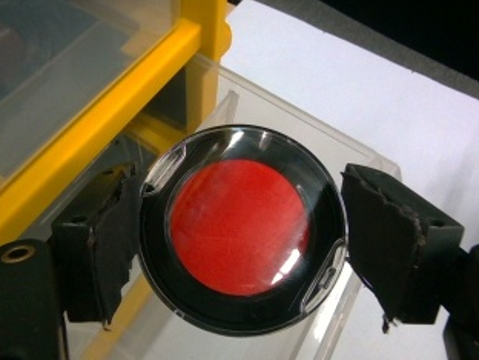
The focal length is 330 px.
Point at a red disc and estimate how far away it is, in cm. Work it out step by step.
Position in the image: (238, 220)
Edges: (190, 178), (286, 273)
Apparent span = √((286 - 190)² + (273 - 178)²) = 135 px
Actual span ≈ 3.4 cm
Depth = focal length · actual span / apparent span = 330 · 3.4 / 135 = 8.3 cm
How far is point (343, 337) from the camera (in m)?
0.280
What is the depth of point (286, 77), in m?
0.413
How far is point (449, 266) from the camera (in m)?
0.067
